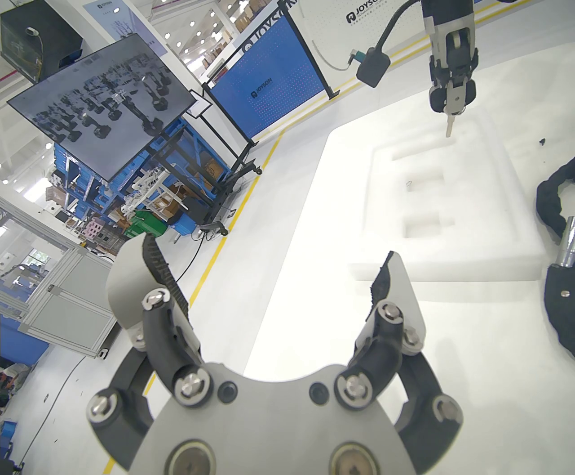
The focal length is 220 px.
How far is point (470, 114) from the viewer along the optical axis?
1.104 feet

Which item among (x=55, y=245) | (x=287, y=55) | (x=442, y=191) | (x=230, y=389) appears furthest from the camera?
(x=287, y=55)

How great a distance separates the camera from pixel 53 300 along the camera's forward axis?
2119 mm

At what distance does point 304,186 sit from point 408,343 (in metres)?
1.843

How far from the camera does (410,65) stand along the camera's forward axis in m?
1.951

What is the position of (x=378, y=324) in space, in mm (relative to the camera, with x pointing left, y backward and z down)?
(-40, -82, 32)

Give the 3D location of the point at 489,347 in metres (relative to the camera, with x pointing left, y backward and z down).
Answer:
(-0.208, -0.191, 0.102)

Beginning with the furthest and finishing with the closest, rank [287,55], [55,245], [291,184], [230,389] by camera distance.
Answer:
[287,55] → [55,245] → [291,184] → [230,389]

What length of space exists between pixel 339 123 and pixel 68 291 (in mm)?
3404

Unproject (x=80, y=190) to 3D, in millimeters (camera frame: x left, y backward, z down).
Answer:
(3907, -4114, -1034)

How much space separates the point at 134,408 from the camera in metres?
0.067

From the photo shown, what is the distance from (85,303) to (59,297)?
0.247 m

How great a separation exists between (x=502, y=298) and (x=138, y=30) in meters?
4.015

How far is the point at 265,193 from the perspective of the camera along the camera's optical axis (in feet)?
7.395

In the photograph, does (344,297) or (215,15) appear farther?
(215,15)

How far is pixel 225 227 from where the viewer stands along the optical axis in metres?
2.350

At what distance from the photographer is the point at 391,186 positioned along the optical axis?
35.8 centimetres

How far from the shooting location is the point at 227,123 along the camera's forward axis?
348.6cm

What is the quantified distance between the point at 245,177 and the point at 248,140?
3.815 feet

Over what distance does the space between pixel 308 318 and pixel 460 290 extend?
0.197 m

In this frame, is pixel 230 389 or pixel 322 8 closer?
pixel 230 389

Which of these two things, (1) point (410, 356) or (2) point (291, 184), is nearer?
(1) point (410, 356)

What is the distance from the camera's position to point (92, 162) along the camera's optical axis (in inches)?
63.81
